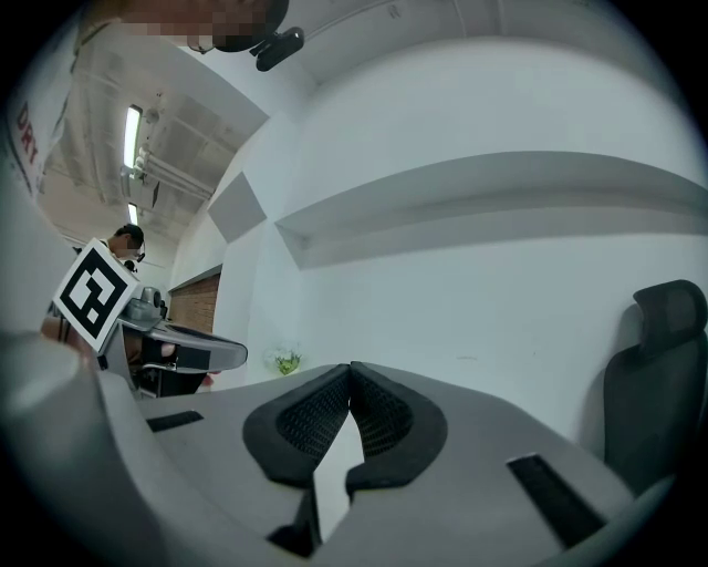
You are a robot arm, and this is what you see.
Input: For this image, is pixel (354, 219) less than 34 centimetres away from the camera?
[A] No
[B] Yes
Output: [A] No
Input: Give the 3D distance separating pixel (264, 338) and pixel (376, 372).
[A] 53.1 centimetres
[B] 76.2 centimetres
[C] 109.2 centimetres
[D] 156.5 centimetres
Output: [A] 53.1 centimetres
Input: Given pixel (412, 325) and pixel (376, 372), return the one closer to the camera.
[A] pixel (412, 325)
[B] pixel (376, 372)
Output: [B] pixel (376, 372)
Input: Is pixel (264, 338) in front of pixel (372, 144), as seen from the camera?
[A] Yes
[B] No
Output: [B] No
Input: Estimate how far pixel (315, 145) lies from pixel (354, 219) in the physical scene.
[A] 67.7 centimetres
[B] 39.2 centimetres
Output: [B] 39.2 centimetres
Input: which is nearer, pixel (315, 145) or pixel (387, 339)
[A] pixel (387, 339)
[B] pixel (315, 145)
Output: [A] pixel (387, 339)
